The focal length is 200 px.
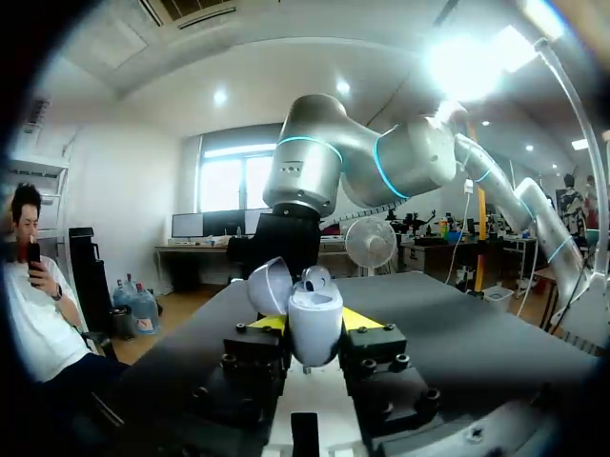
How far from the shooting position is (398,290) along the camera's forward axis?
50.9cm

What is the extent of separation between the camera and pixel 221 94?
1.860 metres

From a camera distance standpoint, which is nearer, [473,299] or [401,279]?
[473,299]

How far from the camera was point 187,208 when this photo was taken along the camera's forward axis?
2825mm

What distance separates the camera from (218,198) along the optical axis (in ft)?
9.730

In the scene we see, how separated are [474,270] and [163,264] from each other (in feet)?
12.235

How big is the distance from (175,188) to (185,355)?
129.59 inches

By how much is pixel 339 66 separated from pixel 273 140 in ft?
5.290

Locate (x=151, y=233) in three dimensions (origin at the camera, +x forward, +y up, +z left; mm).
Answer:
(2079, -12, 2231)

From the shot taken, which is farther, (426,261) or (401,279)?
(426,261)

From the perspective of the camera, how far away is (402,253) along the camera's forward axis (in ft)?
5.781

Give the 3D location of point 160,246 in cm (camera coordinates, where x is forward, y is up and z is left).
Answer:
(217.2, -18.3, 211.7)

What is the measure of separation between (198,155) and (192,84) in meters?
1.507

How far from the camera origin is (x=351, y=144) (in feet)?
0.780

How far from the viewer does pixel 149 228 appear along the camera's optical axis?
204.1cm

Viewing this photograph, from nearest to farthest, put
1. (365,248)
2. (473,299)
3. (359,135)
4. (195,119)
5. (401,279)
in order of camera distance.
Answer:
(359,135), (473,299), (401,279), (365,248), (195,119)

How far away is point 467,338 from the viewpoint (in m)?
0.221
